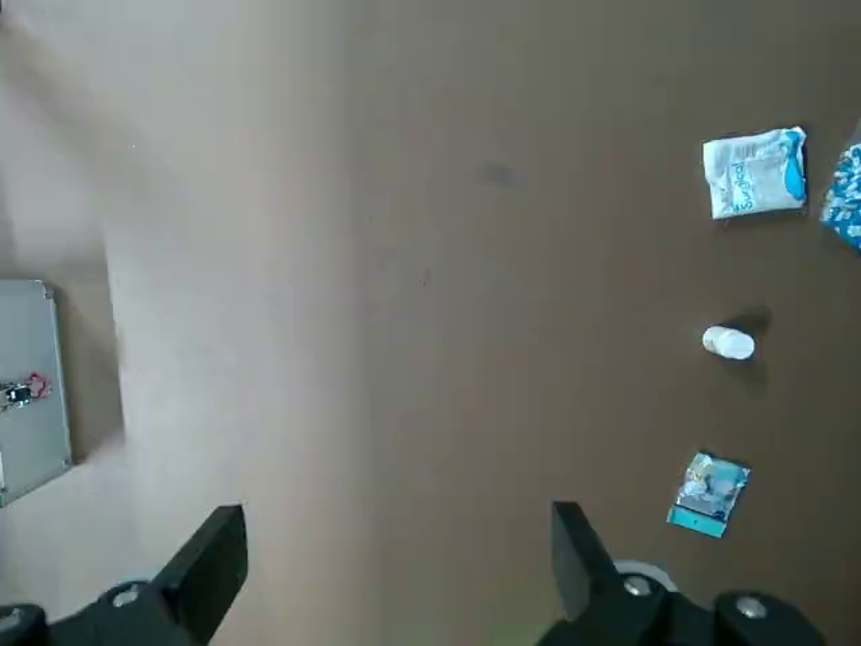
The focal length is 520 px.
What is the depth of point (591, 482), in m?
0.664
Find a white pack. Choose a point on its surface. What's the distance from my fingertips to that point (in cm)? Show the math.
Where the fingertips would meet: pixel (403, 507), depth ≈ 15.6 cm
White pack: pixel (755, 174), depth ≈ 60.3 cm
Ahead = object depth - fingertip depth = 60.3 - 15.6 = 44.7 cm
Right of the fingertips ≈ 38.5 cm
Down from the fingertips ≈ -23.1 cm
Total distance = sqrt(ahead^2 + right^2 + down^2) = sqrt(44.7^2 + 38.5^2 + (-23.1)^2) = 63.4 cm
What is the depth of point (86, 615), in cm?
9.2
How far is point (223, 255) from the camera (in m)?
0.638
